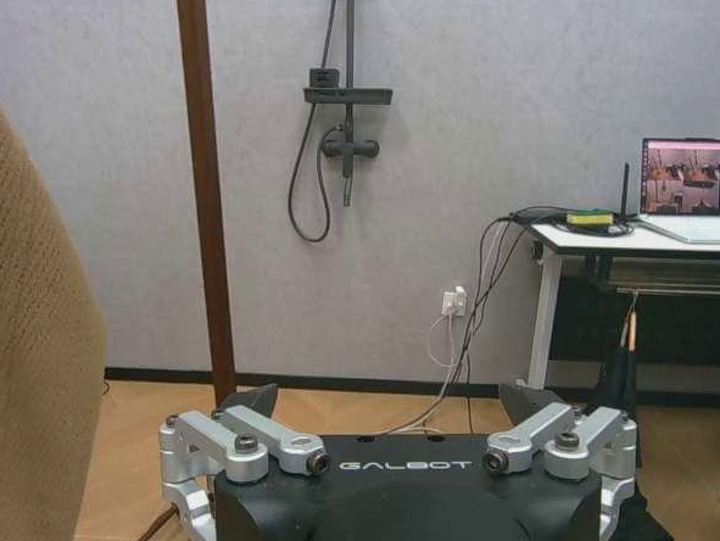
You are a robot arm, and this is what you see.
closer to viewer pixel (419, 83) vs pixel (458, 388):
pixel (419, 83)
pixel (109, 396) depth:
6 feet
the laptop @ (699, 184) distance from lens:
5 feet
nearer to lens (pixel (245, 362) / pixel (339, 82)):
pixel (339, 82)
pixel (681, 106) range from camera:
5 feet
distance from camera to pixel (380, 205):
6 feet
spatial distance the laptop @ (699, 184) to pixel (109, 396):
7 feet
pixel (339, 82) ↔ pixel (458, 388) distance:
4 feet
